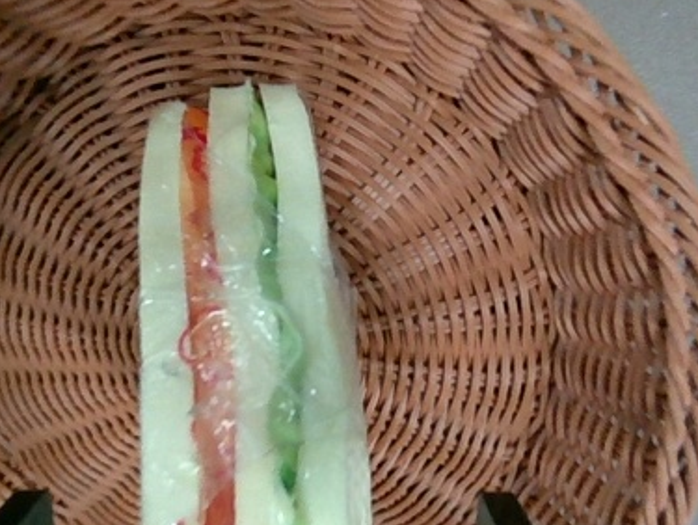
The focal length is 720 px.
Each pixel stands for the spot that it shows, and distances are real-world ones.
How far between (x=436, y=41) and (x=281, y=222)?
0.238 ft

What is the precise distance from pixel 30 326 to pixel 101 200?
5.8 cm

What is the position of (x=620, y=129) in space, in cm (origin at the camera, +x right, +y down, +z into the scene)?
(7.0, -3.4, 18.7)

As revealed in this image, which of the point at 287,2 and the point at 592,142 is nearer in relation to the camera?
the point at 592,142

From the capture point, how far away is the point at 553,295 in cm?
24.1

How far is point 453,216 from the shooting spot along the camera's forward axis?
0.234 meters

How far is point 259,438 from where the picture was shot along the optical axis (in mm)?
156

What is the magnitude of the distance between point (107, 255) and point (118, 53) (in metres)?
0.070

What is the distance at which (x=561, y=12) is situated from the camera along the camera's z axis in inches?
7.04

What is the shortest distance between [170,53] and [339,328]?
11.6 cm

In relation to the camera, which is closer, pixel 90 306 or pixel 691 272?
pixel 691 272

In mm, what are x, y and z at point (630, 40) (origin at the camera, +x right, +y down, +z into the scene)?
(89, -70, 231)

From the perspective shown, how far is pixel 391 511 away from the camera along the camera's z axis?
0.265 metres

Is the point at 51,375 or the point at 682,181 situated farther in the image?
the point at 51,375

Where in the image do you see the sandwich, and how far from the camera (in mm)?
(250, 395), 158 mm

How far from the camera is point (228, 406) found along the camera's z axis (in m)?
0.157

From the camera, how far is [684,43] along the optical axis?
0.230 meters

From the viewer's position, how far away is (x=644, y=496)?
8.18 inches
